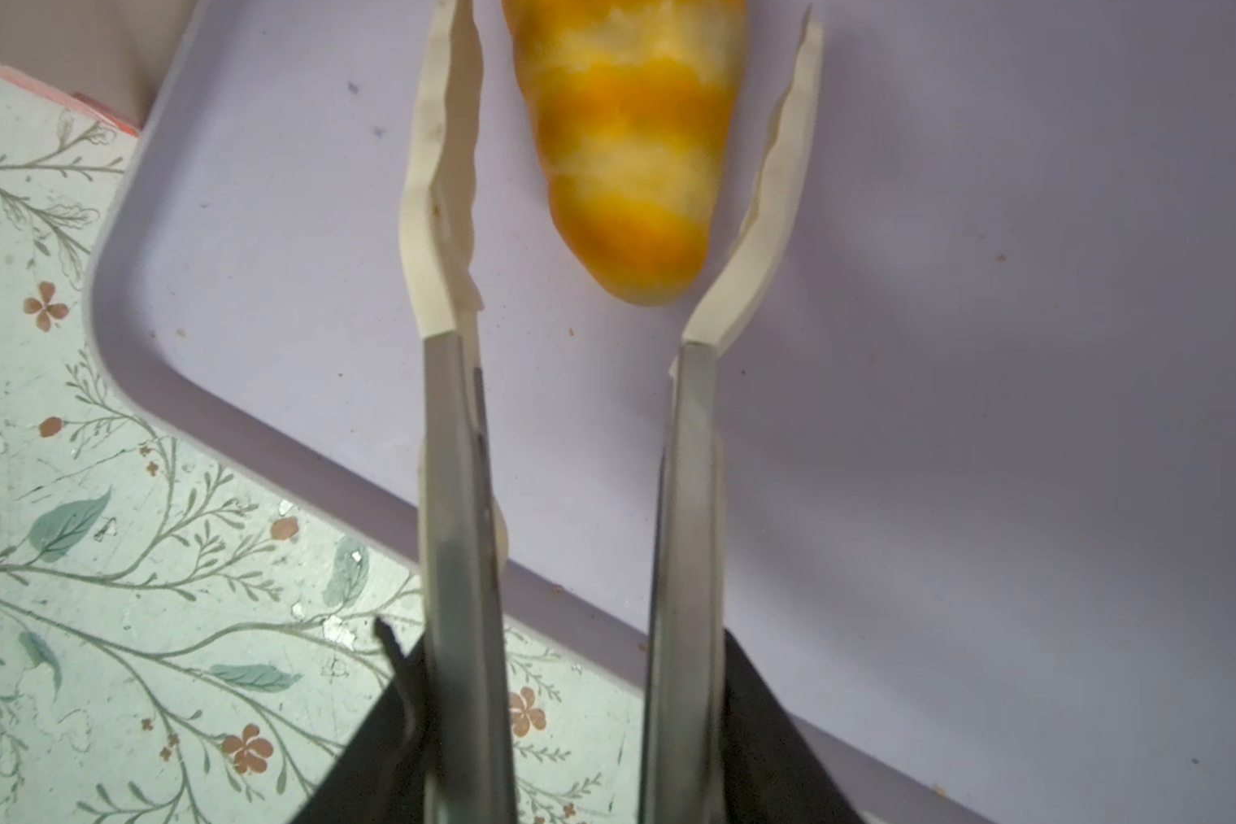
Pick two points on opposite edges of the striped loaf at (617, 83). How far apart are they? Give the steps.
Real size ≈ 5.5 cm
Edges: (522, 94), (742, 70)
Size in the image = √((742 - 522)² + (94 - 70)²) = 221 px
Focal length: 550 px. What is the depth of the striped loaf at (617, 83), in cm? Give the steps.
Depth = focal length · real size / size in the image = 550 · 5.5 / 221 = 13.7 cm
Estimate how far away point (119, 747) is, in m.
0.175
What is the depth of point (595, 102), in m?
0.132
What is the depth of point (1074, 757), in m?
0.155
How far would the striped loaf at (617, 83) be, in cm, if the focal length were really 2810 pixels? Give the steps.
Depth = focal length · real size / size in the image = 2810 · 5.5 / 221 = 69.9 cm
